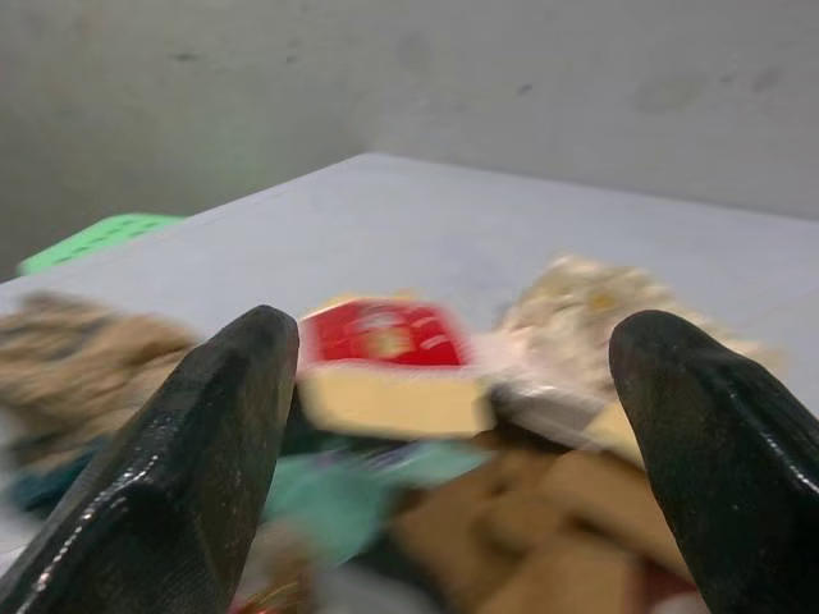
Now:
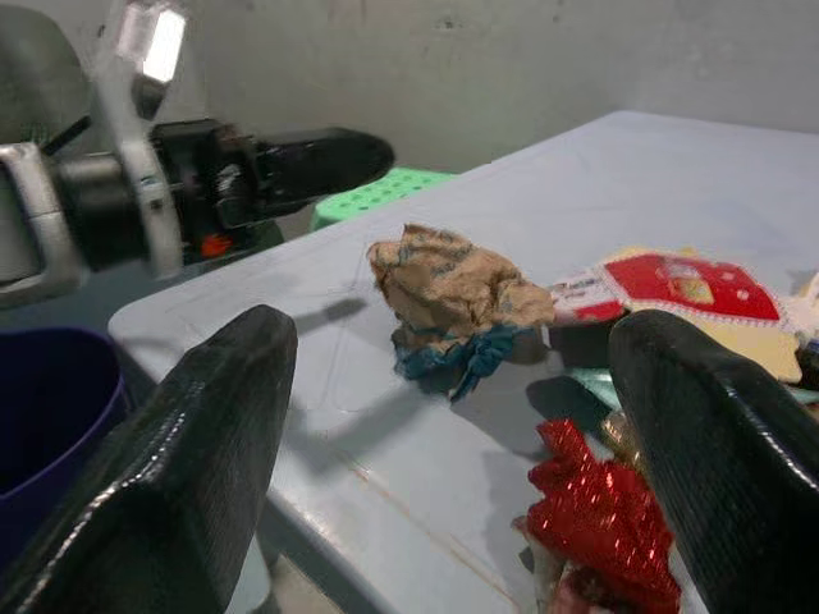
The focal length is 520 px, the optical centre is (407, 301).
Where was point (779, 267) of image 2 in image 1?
[485, 303]
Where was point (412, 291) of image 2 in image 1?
[2, 392]
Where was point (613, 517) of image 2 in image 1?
out of view
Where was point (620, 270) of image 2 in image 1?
[312, 327]
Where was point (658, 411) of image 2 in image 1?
on the gripper
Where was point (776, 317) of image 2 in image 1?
[458, 365]
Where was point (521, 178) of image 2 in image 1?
[249, 221]
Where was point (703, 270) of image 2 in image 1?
[397, 318]
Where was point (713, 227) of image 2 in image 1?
[432, 265]
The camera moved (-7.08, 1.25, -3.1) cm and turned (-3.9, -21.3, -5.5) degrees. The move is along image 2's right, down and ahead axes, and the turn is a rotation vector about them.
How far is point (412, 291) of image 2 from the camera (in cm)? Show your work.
Match in image 1: (2, 392)
Lens distortion: small
With the camera's turn undone = (2, 392) rotated by (3.9, 21.3, 5.5) degrees = (249, 319)
Disparity in x = 249 - 412 = -163 px
Pixels from centre = 249 - 407 = -158 px
Depth = (focal length * move right - pixels from centre * move ahead) / disparity = (520 * (-7.08) - (-158) * (-3.1)) / (-163) = (-3681.6 - 489.8) / (-163) = -4171.4 / (-163) = 25.6 cm
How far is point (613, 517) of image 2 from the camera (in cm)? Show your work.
Match in image 1: out of view, so can't triangulate
Depth by eye ~ 15.6 cm
